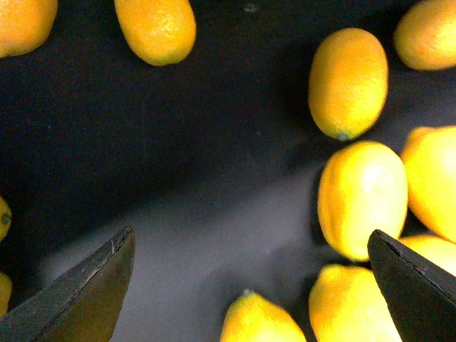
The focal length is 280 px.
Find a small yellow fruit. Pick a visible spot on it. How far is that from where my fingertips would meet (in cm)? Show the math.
Where the fingertips would meet: pixel (250, 238), depth ≈ 10.0 cm
Small yellow fruit: pixel (349, 70), depth ≈ 19.0 cm
Forward = object depth - fingertip depth = 19.0 - 10.0 = 9.0 cm
Right of the fingertips ≈ 7.4 cm
Down from the fingertips ≈ -9.2 cm
Total distance = √(forward² + right² + down²) = √(9.0² + 7.4² + (-9.2)²) = 14.8 cm
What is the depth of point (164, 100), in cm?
23.6
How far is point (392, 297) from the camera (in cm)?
8.7
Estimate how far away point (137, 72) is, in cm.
24.0
